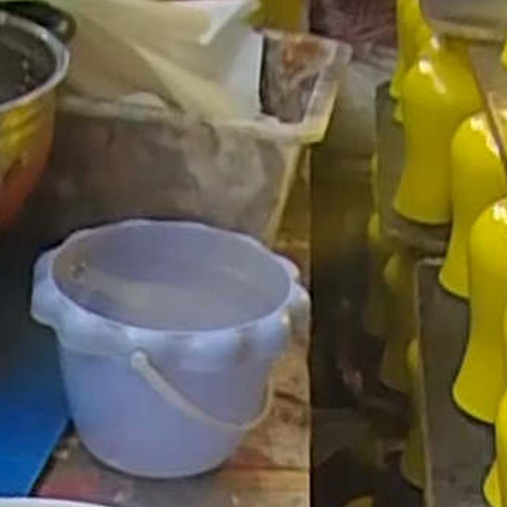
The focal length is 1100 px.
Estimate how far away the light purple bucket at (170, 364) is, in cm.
67.1
